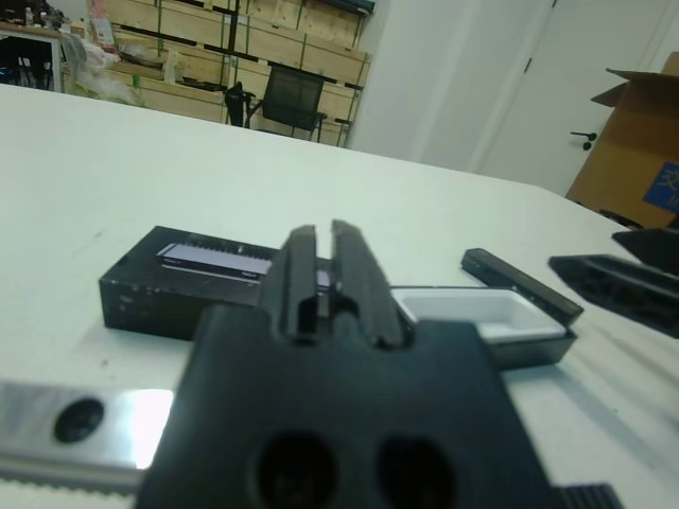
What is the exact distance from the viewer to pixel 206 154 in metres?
0.398

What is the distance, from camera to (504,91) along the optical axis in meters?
2.453

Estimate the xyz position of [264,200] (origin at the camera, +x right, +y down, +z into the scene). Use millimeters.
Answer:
(-55, -54, 305)

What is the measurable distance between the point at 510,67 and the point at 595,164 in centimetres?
114.8

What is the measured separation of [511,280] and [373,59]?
2.527 metres

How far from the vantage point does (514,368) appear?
0.172 metres

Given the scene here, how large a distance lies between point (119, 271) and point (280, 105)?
229.7cm

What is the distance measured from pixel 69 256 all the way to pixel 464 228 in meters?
0.378

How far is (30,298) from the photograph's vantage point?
13.5 centimetres

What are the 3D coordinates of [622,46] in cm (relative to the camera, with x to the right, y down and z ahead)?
(176.1, -122.9, 173.8)

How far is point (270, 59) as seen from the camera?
7.316 feet

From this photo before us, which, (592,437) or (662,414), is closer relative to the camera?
(592,437)

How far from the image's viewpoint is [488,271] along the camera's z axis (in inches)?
9.92

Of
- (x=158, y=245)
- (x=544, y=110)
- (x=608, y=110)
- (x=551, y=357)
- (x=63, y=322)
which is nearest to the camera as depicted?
(x=63, y=322)

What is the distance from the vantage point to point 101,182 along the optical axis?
25.4cm

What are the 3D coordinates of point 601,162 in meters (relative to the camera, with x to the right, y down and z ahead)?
(1.542, -0.515, 1.696)

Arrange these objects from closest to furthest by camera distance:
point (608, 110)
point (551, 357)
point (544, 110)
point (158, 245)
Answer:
point (158, 245) → point (551, 357) → point (608, 110) → point (544, 110)

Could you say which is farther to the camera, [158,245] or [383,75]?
[383,75]

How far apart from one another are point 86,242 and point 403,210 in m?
0.321

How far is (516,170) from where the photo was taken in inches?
92.75

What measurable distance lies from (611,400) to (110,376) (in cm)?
24.8

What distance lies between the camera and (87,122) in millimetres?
398
